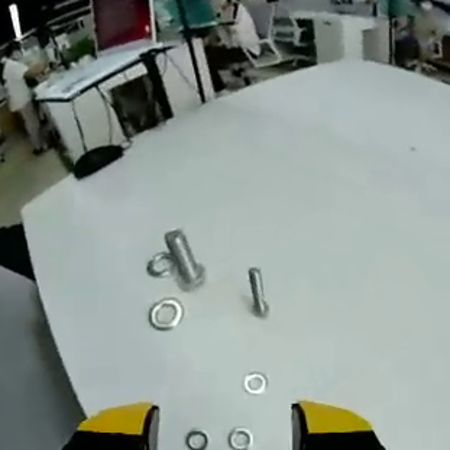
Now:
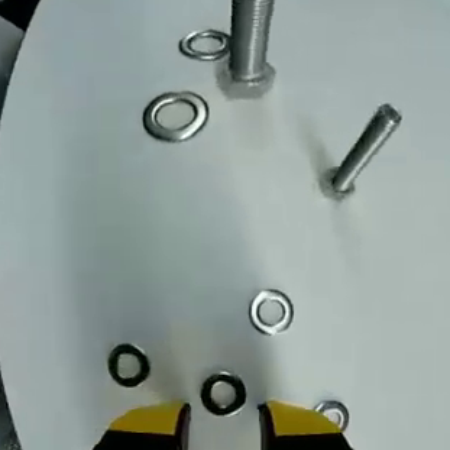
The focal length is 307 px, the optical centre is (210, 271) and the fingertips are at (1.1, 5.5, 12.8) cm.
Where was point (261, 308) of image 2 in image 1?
[249, 384]
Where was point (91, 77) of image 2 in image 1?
[105, 307]
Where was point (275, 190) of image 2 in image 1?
[231, 328]
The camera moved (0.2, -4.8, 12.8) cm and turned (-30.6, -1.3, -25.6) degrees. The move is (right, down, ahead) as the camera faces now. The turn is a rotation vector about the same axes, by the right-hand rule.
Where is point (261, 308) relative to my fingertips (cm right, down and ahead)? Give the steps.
In image 1: (249, 384)
Lens distortion: too large to triangulate
Estimated depth: about 13.3 cm
Right of the camera = (x - centre x) * depth / focal length = (261 - 210) * 13.3 / 307 = 2.2 cm
Down from the camera = (y - centre y) * depth / focal length = (308 - 271) * 13.3 / 307 = 1.6 cm
Offset = (right, down, depth) - fingertips = (2.2, 1.6, 13.3) - (1.1, 5.5, 12.8) = (1.1, -3.9, 0.5) cm
Between the fingers? no
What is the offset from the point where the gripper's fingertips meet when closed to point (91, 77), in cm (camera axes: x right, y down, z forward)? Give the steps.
In image 1: (105, 307)
Lens distortion: too large to triangulate
Estimated depth: about 16.5 cm
Right of the camera: about -8.0 cm
Down from the camera: about -13.1 cm
Offset = (right, down, depth) - fingertips = (-8.0, -13.1, 16.5) - (1.1, 5.5, 12.8) = (-9.1, -18.6, 3.7) cm
Between the fingers? no
